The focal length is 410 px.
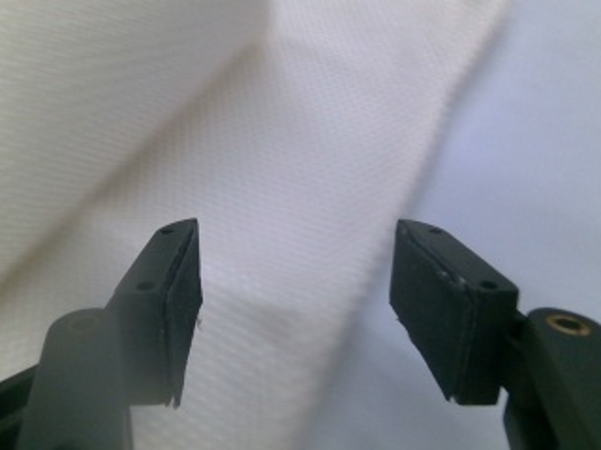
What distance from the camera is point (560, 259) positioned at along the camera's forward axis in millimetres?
152

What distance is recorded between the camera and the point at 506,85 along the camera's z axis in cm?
20.2

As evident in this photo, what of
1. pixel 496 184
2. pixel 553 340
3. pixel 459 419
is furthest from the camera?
pixel 496 184

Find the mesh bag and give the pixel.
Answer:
(147, 141)

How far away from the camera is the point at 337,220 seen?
0.163m

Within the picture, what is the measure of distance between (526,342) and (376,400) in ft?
0.228

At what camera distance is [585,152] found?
179 millimetres

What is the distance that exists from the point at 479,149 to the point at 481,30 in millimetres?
86

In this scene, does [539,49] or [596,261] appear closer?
[596,261]

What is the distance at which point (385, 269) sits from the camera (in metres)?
0.151

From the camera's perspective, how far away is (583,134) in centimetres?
18.5

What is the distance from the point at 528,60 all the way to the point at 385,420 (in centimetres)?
18.6

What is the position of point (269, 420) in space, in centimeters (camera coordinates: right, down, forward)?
(-1.0, 5.9, 12.2)

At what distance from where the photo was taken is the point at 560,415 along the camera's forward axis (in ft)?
0.179

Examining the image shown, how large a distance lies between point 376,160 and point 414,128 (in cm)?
2.5

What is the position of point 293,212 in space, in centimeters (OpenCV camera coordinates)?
(-0.3, -0.5, 16.5)

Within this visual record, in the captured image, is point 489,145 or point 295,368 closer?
point 295,368

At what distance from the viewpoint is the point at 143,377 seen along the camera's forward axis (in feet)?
0.214
